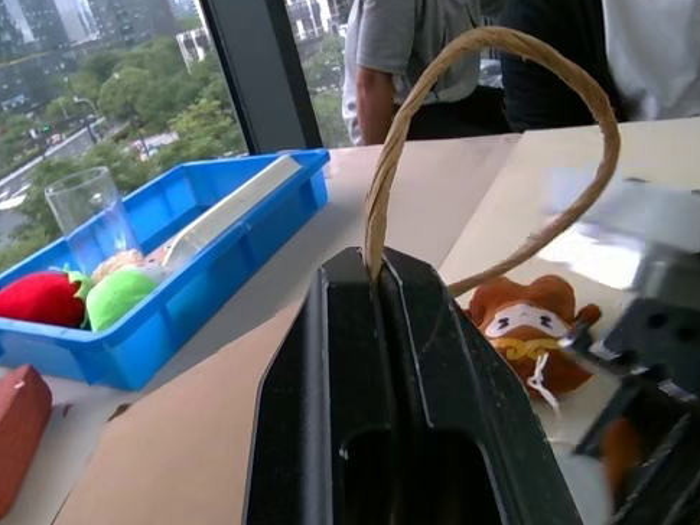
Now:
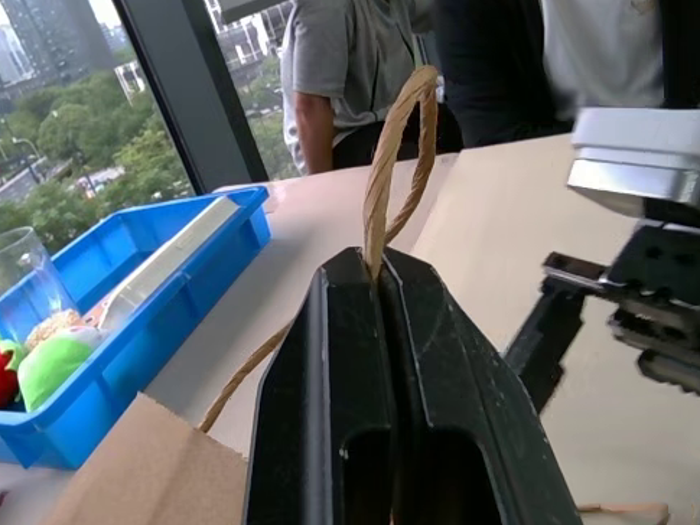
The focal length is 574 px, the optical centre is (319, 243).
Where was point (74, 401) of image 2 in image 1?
[140, 327]
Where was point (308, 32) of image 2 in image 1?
[376, 6]
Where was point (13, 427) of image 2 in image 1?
[84, 344]
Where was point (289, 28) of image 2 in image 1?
[357, 1]
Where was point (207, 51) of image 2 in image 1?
[275, 19]
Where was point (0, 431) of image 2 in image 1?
[71, 347]
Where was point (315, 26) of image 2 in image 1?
[383, 1]
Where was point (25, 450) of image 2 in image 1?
[91, 368]
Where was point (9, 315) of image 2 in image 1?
[79, 248]
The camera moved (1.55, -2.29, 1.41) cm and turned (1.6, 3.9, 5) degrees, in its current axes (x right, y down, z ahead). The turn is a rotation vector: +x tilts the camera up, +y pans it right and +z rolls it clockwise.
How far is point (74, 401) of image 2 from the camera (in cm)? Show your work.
In image 1: (140, 327)
Lens distortion: small
Without the rotation = (140, 327) rotated by (-1.6, -3.9, -5) degrees = (104, 363)
Disparity in y = 363 − 401 = -38 px
Pixels from centre = 363 − 243 = 120 px
Depth = (focal length × move down − pixels from centre × move ahead) ÷ disparity = (574 × (-2.29) − 120 × 1.41) ÷ (-38) = (-1314.46 − 169.2) ÷ (-38) = -1483.66 ÷ (-38) = 39.0 cm
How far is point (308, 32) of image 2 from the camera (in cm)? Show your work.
In image 1: (376, 6)
Lens distortion: small
Without the rotation = (376, 6) rotated by (-1.6, -3.9, -5) degrees = (317, 23)
Disparity in x = 317 − 308 = 9 px, too small to triangulate
Depth by eye ≈ 122.0 cm
